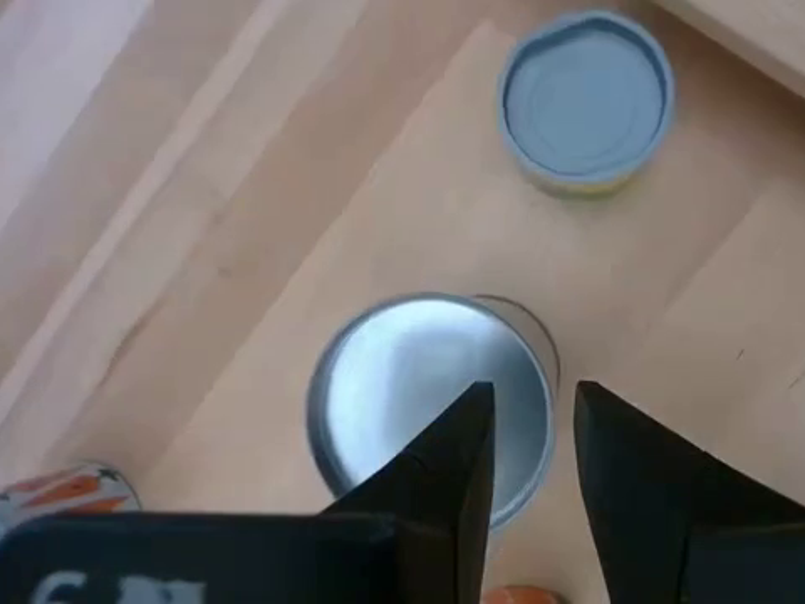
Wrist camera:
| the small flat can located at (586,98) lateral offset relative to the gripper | right: 2.9 centimeters |
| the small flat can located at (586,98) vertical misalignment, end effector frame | up: 6.0 centimeters |
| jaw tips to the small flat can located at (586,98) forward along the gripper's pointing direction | 12.5 centimeters |
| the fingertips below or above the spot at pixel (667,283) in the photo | below |
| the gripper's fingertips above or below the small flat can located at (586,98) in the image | below |
